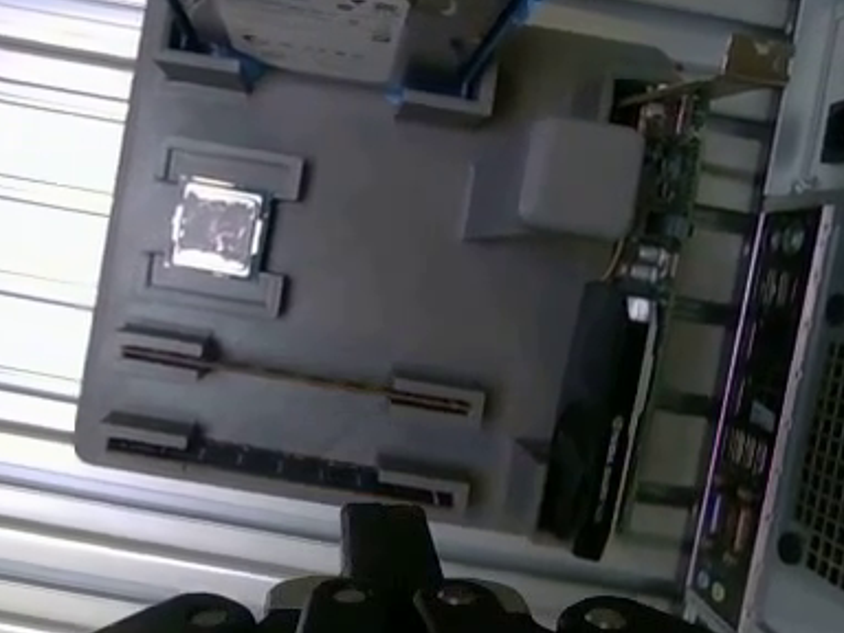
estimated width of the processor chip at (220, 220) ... 36 mm
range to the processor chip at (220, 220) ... 339 mm
